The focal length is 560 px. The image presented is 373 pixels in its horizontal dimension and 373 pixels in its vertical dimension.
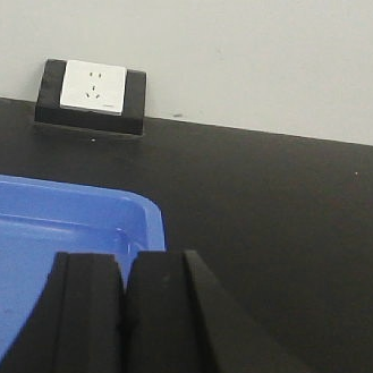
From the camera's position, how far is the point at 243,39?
80.3cm

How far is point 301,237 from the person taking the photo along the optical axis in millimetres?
573

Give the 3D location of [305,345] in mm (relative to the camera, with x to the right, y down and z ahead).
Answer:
(83, 112, 424)

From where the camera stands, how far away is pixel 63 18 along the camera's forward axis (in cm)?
76.2

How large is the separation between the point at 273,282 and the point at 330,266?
0.069 metres

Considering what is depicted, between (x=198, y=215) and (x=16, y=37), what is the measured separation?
1.302 feet

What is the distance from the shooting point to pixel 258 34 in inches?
31.61

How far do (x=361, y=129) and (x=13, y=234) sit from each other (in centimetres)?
59.2

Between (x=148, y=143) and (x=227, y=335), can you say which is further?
(x=148, y=143)

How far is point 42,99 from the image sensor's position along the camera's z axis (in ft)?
2.402

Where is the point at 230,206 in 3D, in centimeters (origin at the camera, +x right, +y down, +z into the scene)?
(4.6, 2.1, 60.4)

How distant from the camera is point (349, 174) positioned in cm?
75.1

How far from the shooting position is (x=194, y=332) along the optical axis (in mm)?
94

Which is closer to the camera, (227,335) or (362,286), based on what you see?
(227,335)

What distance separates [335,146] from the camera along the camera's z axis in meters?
0.842

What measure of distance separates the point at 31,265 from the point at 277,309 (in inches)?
7.60

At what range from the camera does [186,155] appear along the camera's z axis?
709 mm

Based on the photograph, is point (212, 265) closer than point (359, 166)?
Yes

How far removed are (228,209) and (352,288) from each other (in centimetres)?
14.6

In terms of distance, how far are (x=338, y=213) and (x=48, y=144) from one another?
0.338 m

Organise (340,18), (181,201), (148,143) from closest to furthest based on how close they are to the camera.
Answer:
(181,201) → (148,143) → (340,18)

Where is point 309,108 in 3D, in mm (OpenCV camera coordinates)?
(182, -117, 860)

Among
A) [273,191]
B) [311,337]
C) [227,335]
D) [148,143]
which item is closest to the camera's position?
[227,335]
